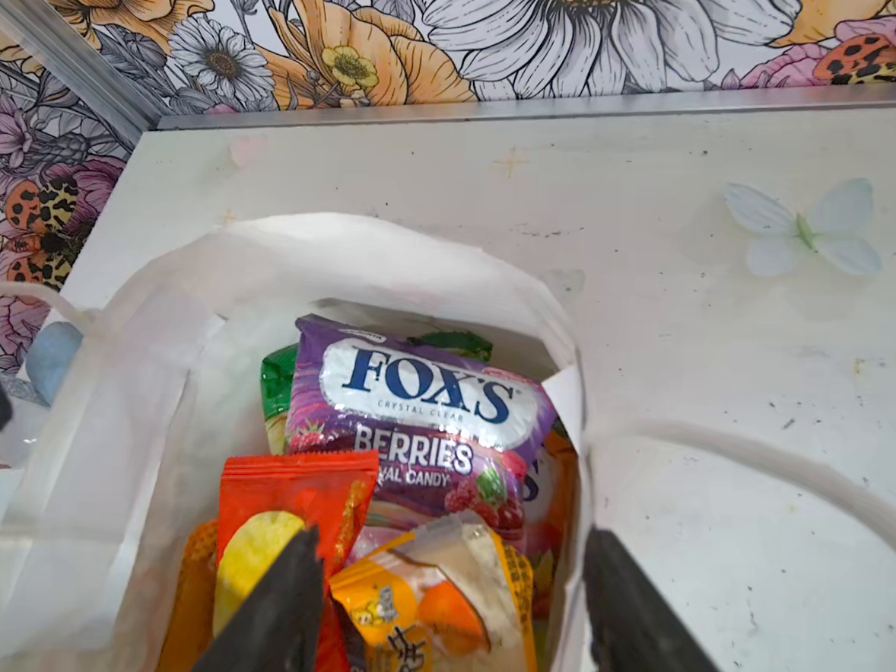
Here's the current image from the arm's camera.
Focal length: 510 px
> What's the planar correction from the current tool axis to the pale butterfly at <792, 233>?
0.274 metres right, 0.071 metres down
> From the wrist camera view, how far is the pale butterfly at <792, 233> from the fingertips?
0.418 metres
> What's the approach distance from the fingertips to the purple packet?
0.103 metres
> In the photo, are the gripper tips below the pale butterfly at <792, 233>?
yes
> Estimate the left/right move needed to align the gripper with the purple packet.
0.005 metres right
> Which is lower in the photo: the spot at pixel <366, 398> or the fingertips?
the fingertips
